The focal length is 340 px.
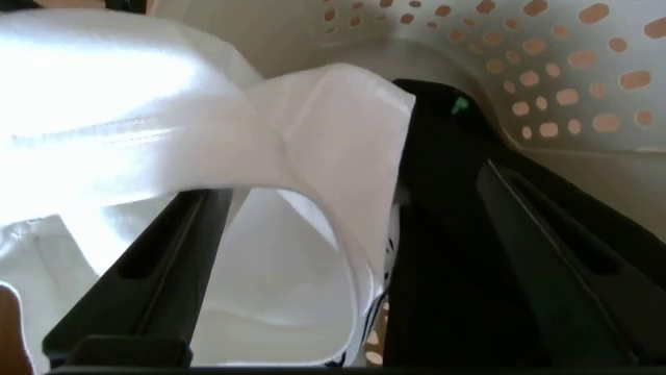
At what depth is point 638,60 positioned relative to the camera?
280 millimetres

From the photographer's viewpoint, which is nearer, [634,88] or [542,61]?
[634,88]

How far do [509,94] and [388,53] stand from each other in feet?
0.52

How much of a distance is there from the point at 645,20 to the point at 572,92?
93mm

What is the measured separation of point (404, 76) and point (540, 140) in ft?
0.62

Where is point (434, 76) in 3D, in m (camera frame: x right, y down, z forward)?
(0.136, -0.148, 0.458)

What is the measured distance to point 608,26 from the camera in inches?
11.08

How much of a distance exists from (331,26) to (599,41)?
266mm

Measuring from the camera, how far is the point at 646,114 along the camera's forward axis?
0.29m

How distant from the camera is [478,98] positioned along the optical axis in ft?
1.46

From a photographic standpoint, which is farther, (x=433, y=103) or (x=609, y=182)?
(x=433, y=103)

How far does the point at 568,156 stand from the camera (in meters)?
0.37

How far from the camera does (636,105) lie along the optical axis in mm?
297

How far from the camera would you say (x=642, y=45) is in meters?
0.27

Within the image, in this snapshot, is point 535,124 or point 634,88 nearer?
point 634,88

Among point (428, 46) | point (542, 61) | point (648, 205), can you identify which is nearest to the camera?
point (648, 205)

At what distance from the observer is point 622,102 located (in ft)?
1.01

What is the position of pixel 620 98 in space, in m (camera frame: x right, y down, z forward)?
(0.260, -0.080, 0.307)

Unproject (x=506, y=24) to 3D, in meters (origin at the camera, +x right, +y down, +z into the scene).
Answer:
(0.177, -0.166, 0.347)

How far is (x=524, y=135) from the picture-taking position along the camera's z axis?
0.42m

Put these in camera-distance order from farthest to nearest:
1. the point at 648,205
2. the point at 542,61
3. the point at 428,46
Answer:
the point at 428,46, the point at 542,61, the point at 648,205

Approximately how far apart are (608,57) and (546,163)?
0.419ft

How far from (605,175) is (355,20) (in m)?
0.30
